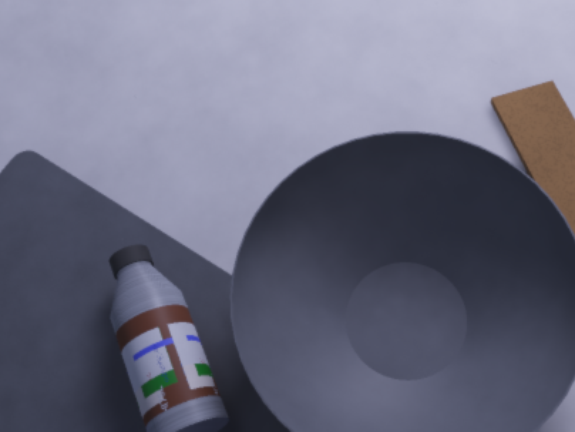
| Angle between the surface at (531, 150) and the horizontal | 8° |
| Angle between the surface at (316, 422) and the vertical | 40° |
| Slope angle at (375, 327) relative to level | 0° |
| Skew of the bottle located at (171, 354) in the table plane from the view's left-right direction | 67° |
